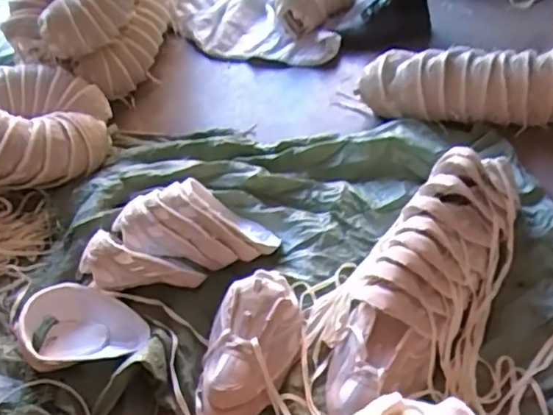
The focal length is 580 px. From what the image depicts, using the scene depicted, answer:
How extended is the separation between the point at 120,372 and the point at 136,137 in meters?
0.622

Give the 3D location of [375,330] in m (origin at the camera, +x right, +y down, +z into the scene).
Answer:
(0.153, 0.190, 0.900)

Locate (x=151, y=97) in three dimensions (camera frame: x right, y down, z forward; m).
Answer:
(-0.311, -0.274, 1.431)

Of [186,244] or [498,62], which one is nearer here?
[186,244]

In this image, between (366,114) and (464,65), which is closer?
(464,65)

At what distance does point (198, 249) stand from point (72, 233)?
0.838ft

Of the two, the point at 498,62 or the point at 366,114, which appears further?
the point at 366,114

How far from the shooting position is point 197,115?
4.522 feet

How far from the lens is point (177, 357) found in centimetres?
92.2

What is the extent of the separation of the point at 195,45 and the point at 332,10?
1.262 ft

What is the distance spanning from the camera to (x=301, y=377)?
0.920 metres

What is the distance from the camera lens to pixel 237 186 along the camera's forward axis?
1.156 meters

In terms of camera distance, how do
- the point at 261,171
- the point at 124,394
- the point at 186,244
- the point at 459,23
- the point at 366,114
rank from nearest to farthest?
the point at 124,394 < the point at 186,244 < the point at 261,171 < the point at 366,114 < the point at 459,23

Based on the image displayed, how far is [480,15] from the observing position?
1.608 meters

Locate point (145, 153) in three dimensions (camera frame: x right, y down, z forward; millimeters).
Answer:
(-282, -117, 1239)

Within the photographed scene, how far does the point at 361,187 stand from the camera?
1.159 meters

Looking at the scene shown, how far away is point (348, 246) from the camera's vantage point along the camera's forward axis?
3.502ft

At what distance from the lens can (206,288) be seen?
41.57 inches

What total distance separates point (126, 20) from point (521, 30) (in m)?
1.048

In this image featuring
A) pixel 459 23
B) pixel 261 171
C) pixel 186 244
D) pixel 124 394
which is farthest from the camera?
pixel 459 23

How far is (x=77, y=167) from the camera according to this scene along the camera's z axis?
1.242 m

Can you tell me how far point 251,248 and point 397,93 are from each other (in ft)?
1.627

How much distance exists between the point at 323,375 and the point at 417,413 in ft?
1.767
